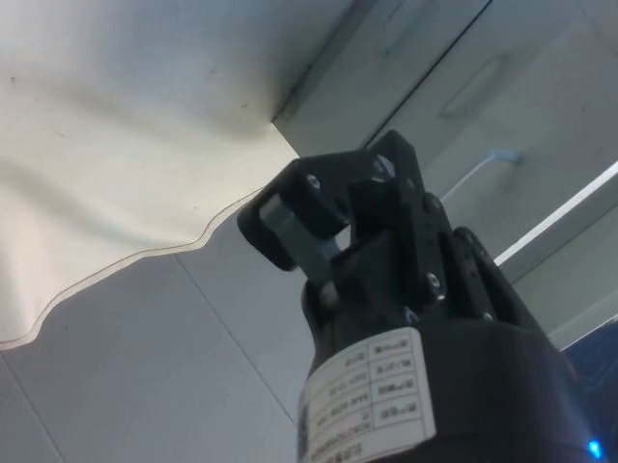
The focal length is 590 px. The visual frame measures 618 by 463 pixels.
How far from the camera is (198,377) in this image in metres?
1.232

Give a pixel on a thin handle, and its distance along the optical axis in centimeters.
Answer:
(503, 155), 32.4 centimeters

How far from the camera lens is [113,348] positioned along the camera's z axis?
4.030ft

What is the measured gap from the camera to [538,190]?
0.310m

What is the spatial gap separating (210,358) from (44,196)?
0.825m

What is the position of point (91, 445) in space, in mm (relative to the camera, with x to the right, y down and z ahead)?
(-429, 395, 1153)

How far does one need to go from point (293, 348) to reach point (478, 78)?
0.897 meters

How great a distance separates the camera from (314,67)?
22.50 inches

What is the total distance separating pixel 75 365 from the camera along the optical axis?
3.955ft

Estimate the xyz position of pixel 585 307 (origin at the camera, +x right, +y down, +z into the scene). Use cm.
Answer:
(21.6, 5.1, 46.8)

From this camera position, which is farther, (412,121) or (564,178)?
(412,121)

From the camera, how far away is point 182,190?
2.024ft

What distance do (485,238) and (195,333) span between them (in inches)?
40.08

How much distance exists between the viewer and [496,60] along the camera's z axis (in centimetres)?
47.0

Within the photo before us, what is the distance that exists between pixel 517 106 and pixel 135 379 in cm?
107.0

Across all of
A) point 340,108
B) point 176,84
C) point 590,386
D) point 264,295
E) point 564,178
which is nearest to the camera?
point 564,178

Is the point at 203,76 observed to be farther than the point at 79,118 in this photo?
Yes

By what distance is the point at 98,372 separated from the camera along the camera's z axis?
1.206 meters
